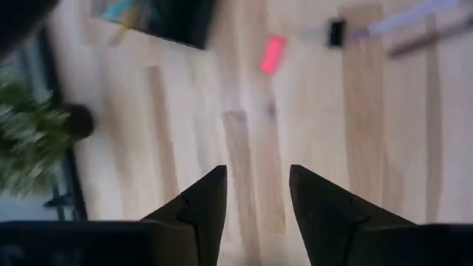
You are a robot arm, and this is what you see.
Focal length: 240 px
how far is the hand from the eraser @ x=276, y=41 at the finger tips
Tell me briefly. Straight-line range from the fingertips to the eraser @ x=276, y=41: 259 millimeters.
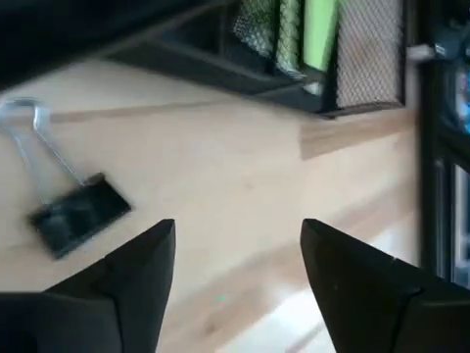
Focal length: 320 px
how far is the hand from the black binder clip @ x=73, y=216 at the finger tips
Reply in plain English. Straight-line range from the fingertips to the black binder clip @ x=73, y=216: 62 millimeters.
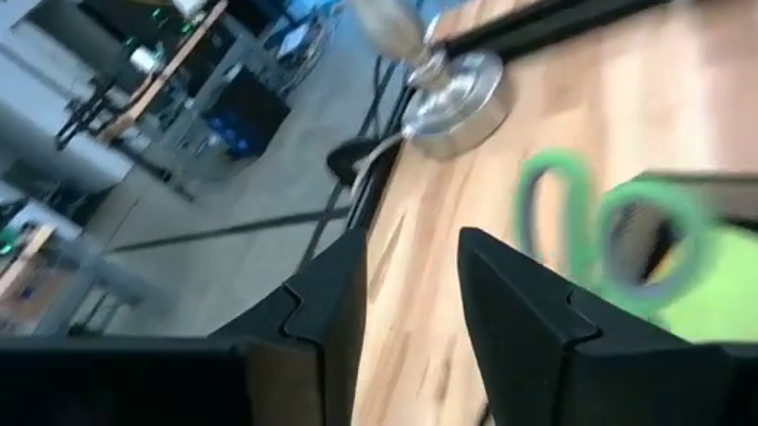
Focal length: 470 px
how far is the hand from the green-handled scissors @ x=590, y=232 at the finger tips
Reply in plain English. Straight-line range from the fingertips to the green-handled scissors @ x=590, y=232: 272 millimeters.
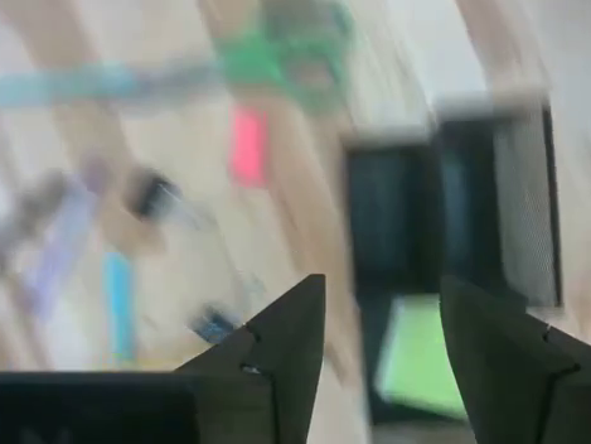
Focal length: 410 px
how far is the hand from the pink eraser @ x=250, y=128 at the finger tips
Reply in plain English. Straight-line range from the fingertips to the pink eraser @ x=250, y=128: 225 millimeters.
